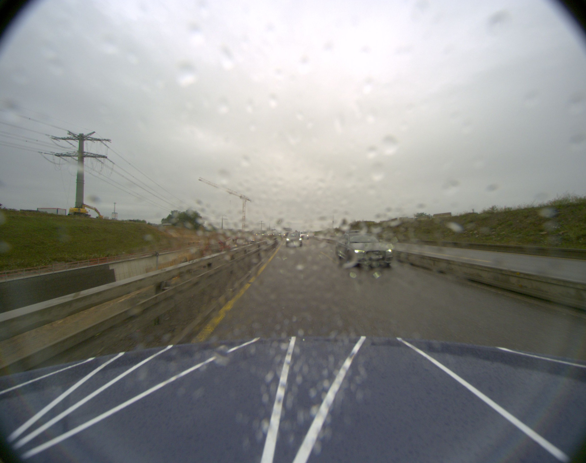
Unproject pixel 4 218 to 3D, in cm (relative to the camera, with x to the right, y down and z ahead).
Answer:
(-5393, -289, 3829)

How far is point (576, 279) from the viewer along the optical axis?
20.3 ft

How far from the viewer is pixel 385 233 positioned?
40638mm

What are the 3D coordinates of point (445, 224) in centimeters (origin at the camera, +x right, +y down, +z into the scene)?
(2203, -137, 2990)

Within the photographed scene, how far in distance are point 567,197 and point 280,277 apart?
2669cm

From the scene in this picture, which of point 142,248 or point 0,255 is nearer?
point 0,255

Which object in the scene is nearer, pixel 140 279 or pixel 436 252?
pixel 436 252

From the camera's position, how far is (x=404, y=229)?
37.4 meters

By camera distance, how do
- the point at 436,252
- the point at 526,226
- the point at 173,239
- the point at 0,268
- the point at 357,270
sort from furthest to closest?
the point at 173,239
the point at 0,268
the point at 526,226
the point at 436,252
the point at 357,270

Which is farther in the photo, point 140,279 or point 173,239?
point 173,239

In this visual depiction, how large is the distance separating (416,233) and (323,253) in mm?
23317

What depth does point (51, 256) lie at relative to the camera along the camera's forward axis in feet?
121

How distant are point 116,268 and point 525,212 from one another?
67222mm

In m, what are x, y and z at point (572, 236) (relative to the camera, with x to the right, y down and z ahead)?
(19.65, 0.19, 14.54)

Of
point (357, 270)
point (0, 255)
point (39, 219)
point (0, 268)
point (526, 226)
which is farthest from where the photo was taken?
point (39, 219)

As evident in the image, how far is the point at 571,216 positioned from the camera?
53.7ft

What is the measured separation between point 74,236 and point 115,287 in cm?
1542

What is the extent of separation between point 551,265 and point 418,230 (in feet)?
90.2

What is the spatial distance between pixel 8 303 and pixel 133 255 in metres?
22.4

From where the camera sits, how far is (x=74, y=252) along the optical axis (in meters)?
41.3

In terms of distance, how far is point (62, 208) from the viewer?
2555 inches

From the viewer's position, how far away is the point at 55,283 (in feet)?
109

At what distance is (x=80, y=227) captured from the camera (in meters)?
49.2
